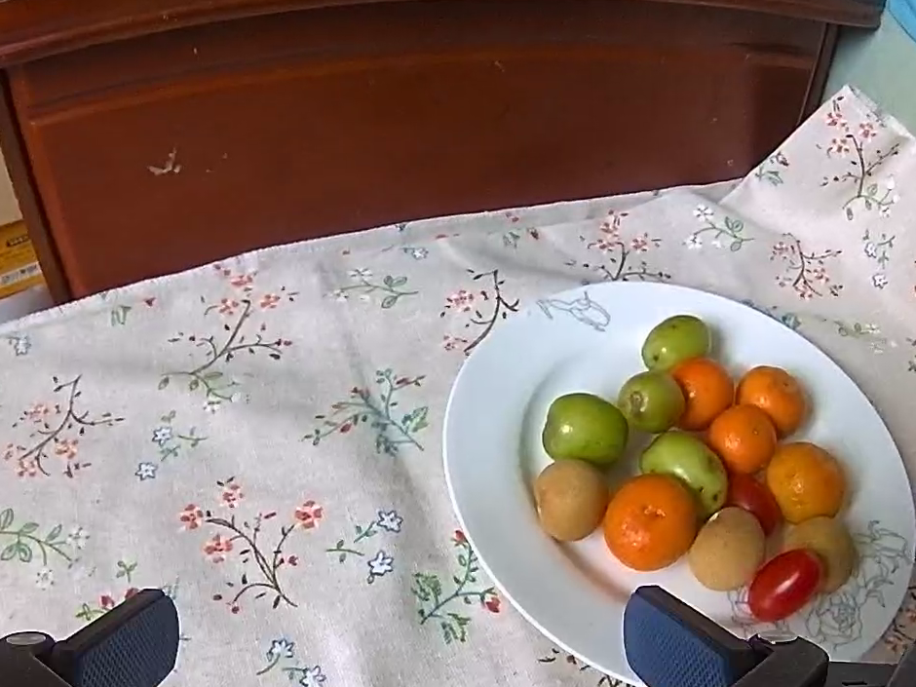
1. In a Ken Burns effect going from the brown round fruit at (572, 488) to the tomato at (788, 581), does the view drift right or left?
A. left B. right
B
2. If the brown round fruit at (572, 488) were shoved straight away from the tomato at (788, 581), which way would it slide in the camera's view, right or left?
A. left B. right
A
